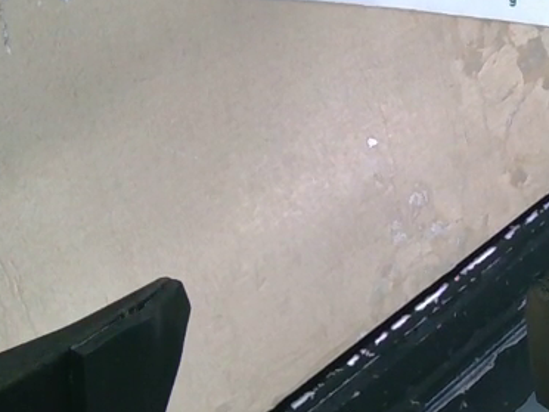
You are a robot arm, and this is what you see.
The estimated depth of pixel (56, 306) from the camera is 315 millimetres.
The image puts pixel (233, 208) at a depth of 332 millimetres.
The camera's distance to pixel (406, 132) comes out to 354 millimetres.
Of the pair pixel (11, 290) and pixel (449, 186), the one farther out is pixel (449, 186).
